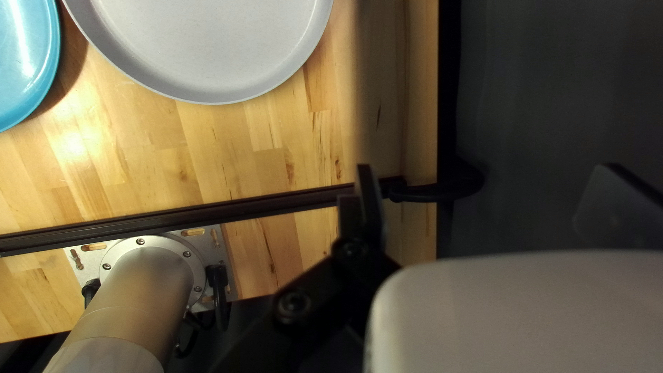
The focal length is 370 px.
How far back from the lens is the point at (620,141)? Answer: 307 mm
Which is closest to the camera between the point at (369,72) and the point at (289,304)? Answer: the point at (289,304)
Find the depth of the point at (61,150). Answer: 398 mm
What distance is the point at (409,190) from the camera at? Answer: 435 mm
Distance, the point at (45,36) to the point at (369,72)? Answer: 321 mm
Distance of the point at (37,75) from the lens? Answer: 357 mm
